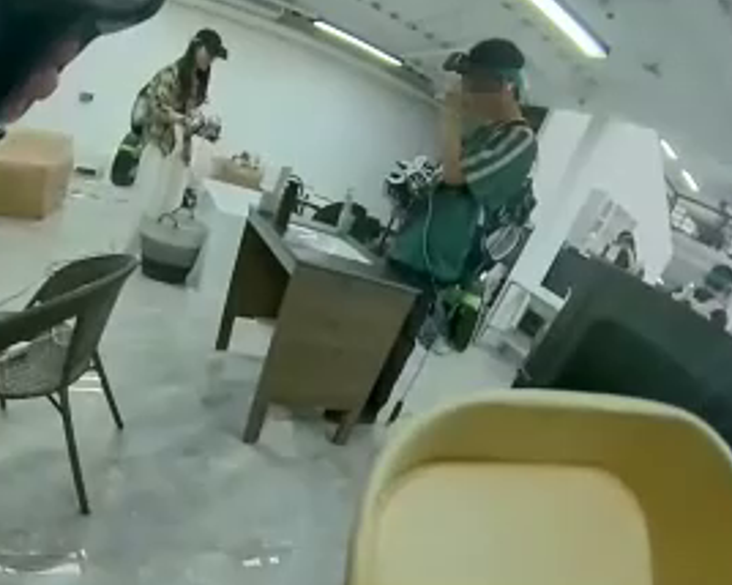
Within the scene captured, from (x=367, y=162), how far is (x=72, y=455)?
548.1 centimetres

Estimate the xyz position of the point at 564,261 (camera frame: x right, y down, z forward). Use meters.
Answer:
(1.812, -0.364, 3.759)

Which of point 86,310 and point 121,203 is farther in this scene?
point 121,203

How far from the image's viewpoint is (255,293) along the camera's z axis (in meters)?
1.992

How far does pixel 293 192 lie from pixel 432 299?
25.49 inches

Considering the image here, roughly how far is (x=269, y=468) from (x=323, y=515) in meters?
0.272

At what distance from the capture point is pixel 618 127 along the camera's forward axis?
368.3cm

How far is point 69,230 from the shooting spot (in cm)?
292.8

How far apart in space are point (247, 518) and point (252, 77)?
5297mm

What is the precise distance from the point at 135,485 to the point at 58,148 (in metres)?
3.496

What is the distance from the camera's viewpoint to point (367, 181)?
5.941m

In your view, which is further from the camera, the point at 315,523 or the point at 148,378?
the point at 148,378

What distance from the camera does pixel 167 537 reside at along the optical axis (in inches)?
37.34

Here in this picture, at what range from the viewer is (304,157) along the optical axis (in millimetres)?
5595

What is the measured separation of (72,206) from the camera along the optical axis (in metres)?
3.548

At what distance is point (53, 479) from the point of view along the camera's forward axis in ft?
3.189

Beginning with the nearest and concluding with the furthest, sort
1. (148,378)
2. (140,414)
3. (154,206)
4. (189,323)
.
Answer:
(140,414), (148,378), (189,323), (154,206)

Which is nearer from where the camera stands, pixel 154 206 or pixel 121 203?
pixel 154 206

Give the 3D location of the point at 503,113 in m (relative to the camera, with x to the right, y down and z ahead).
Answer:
(0.471, -0.648, 1.473)

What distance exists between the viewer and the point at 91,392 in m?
1.395

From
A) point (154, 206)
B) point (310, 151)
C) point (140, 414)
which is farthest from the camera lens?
point (310, 151)

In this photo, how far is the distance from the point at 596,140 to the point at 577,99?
520mm

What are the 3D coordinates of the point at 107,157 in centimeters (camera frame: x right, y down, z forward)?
(-320.2, -190.0, 501.5)
